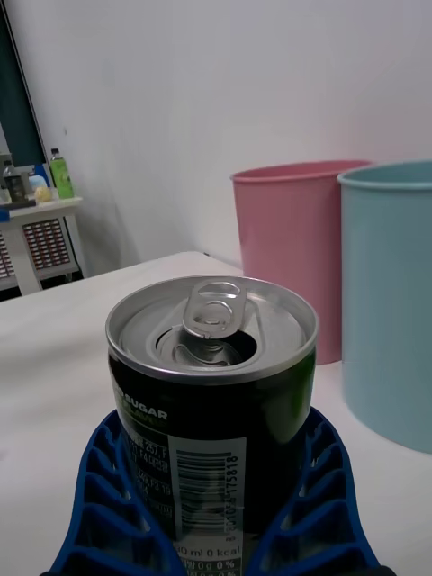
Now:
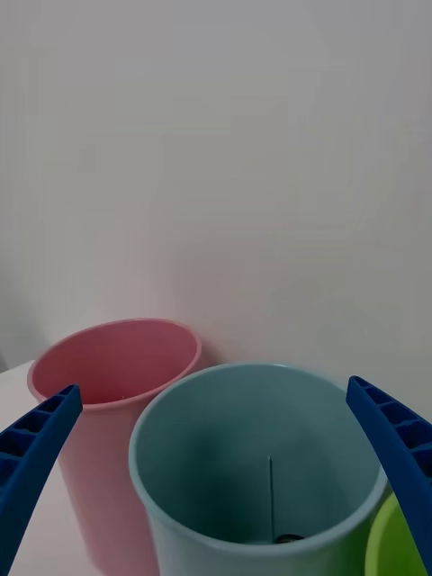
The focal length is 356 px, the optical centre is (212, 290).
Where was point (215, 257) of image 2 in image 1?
[398, 76]
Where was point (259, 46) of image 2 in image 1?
out of view
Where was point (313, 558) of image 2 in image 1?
out of view
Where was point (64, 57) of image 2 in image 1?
out of view
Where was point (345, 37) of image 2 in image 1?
out of view
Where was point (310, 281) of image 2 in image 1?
out of view
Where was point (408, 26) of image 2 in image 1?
out of view
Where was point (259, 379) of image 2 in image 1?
out of view
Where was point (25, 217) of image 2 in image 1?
[189, 114]
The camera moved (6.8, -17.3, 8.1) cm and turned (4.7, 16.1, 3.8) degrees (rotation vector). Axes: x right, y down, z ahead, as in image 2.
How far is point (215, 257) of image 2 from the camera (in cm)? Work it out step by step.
In image 1: (398, 76)
Lens distortion: too large to triangulate
Depth ≈ 34.7 cm
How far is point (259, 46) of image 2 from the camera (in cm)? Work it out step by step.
In image 1: out of view, so can't triangulate
Depth ≈ 25.2 cm
